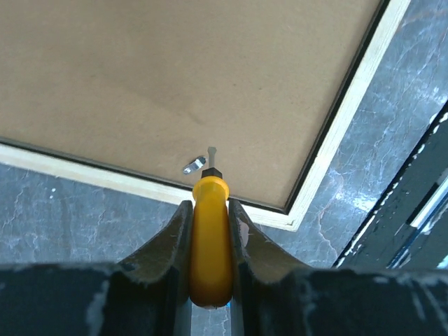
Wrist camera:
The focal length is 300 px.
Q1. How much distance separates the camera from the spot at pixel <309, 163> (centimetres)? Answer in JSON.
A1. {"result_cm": 26.3}

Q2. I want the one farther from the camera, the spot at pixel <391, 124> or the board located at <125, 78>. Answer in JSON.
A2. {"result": "spot at pixel <391, 124>"}

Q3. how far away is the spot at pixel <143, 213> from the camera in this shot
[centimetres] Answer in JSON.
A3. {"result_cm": 27.6}

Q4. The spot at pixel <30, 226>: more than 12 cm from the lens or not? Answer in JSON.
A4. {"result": true}

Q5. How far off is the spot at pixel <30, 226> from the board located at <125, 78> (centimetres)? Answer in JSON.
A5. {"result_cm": 16.3}

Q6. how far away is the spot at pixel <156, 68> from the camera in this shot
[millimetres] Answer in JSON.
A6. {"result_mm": 219}

